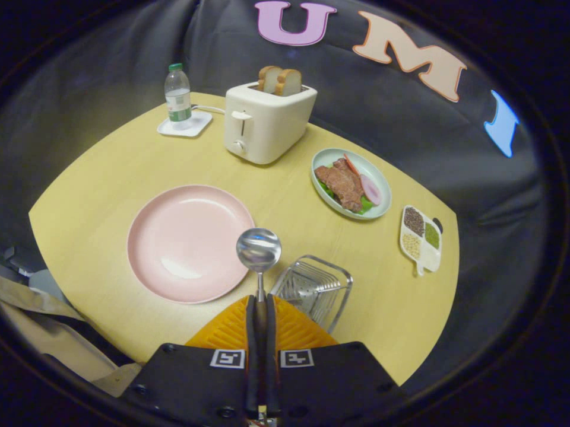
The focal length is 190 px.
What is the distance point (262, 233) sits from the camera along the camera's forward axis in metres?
0.20

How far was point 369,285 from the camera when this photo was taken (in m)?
0.32

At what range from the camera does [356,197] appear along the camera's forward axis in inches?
13.61

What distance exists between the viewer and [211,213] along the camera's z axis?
12.41 inches

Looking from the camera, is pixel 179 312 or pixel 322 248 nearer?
pixel 179 312

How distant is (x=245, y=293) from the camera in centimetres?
26.5

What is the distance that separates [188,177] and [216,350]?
37.5 cm

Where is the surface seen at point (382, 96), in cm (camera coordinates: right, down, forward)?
(31.6, -41.5, 43.3)

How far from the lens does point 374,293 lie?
31.1cm

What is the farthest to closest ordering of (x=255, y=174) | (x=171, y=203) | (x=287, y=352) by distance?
(x=255, y=174) > (x=171, y=203) > (x=287, y=352)

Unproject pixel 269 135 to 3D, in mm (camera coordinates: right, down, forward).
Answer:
(-25, -162, 325)

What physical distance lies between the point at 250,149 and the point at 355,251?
11.97 inches

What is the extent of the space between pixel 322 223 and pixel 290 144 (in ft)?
0.73

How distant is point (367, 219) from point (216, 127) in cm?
45.9

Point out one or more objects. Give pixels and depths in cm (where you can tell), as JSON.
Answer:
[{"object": "white toaster", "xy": [266, 121], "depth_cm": 29.8}, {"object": "pink plate", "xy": [176, 236], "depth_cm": 27.9}, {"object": "water bottle", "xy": [177, 95]}, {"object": "small divided dish", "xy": [421, 236], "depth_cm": 37.5}, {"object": "metal spoon", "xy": [258, 248], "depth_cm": 18.9}, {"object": "wire cutlery holder", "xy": [316, 287]}]

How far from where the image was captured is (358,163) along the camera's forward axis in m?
0.46

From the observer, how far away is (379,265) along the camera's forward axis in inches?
13.42

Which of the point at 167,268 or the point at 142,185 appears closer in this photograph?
the point at 167,268
